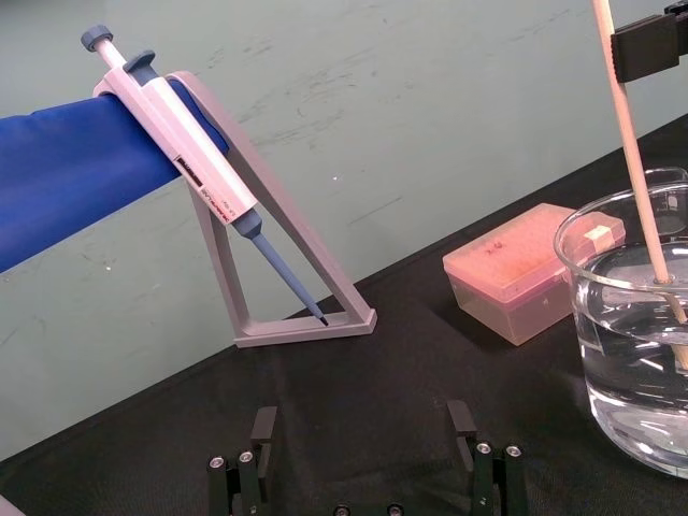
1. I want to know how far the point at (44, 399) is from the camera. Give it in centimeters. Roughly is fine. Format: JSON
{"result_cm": 71}
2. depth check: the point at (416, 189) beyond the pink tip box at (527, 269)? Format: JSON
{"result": true}
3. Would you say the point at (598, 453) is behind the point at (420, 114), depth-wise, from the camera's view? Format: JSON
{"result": false}
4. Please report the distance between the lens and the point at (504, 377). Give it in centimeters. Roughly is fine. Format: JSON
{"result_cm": 30}
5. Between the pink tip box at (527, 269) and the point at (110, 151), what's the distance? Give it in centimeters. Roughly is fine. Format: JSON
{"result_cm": 28}
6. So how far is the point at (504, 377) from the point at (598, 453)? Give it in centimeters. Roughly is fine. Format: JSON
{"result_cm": 7}
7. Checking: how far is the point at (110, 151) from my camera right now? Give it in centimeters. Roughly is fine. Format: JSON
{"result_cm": 26}
